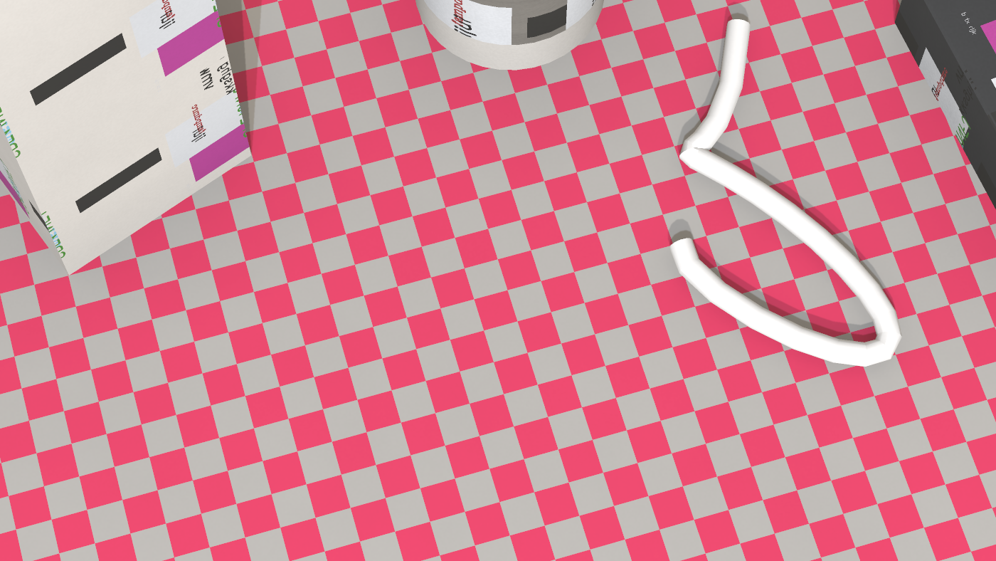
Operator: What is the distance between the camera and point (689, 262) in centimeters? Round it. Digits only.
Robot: 62
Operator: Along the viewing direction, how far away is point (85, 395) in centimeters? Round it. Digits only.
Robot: 62
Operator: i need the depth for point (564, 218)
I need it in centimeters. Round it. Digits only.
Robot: 63
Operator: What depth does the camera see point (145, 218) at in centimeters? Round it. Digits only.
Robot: 63
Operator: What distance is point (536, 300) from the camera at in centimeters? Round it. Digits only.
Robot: 63
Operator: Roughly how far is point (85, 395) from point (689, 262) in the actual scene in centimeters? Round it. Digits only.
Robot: 17
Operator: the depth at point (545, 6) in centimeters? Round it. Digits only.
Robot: 62
